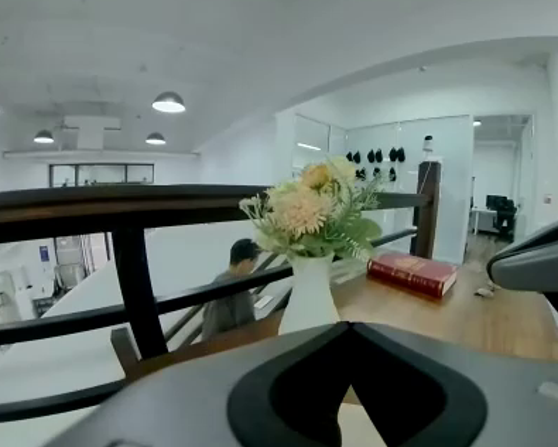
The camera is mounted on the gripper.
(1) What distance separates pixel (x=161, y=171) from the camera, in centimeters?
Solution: 551.1 cm.
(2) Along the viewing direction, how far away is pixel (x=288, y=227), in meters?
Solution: 0.224 m.
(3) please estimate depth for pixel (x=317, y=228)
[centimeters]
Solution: 22.4 cm.
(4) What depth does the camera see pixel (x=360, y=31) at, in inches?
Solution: 59.4 in.
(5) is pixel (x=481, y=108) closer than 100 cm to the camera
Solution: No.
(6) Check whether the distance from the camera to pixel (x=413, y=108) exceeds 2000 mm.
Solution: Yes.
